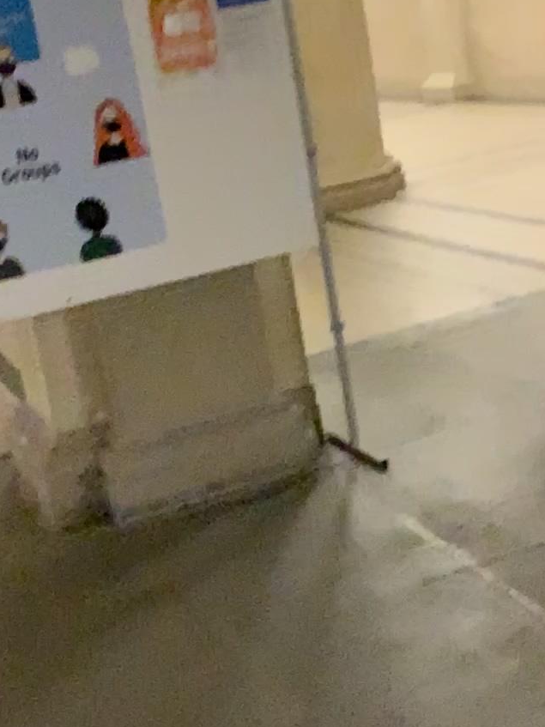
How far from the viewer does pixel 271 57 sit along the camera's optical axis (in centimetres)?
434

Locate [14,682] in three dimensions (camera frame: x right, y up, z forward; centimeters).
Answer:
(-65, -81, 347)

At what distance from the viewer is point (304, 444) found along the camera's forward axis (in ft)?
15.3

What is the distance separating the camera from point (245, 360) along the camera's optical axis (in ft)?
15.0

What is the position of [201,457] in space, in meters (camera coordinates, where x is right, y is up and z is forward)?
(-0.24, -0.31, 4.52)

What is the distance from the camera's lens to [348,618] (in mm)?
3516

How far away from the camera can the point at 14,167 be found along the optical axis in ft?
13.4

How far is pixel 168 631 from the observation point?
143 inches

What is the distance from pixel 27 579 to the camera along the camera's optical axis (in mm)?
4124

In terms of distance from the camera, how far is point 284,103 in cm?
439

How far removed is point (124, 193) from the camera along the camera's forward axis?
4.22 metres
